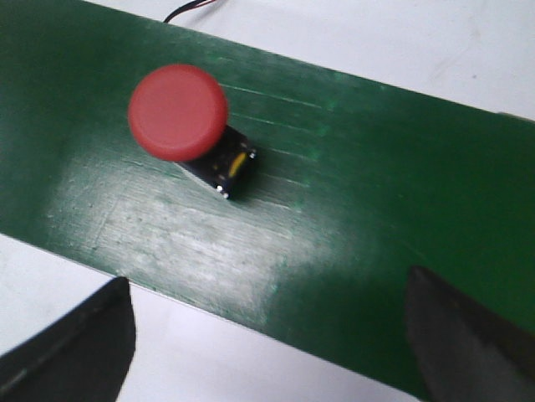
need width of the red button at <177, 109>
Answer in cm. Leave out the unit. 3.5
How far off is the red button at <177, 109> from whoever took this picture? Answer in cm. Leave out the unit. 14.4
